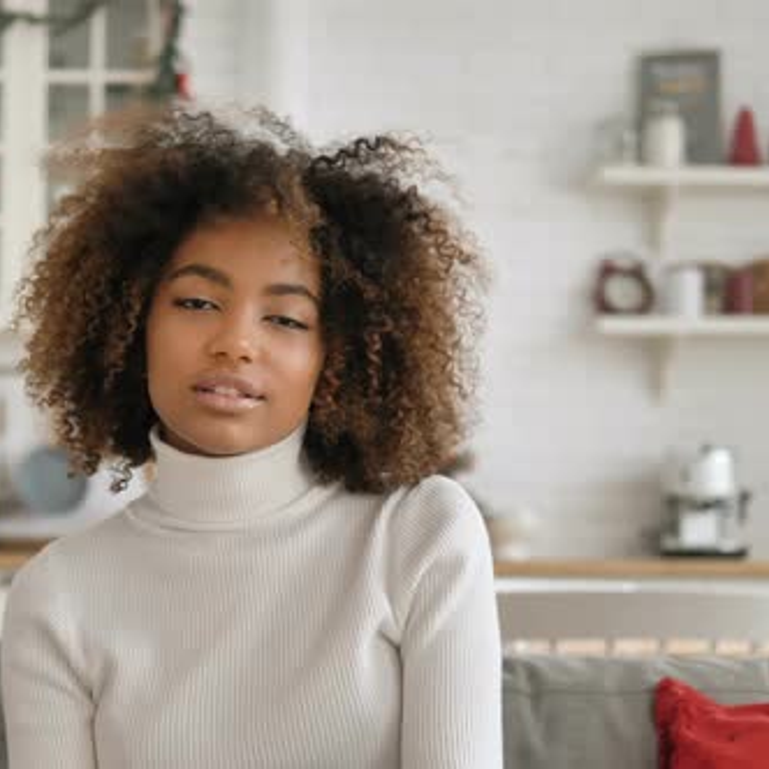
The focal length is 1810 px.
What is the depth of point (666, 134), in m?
4.793
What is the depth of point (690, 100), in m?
4.918
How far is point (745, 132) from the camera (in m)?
4.828
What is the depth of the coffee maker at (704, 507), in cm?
456.6
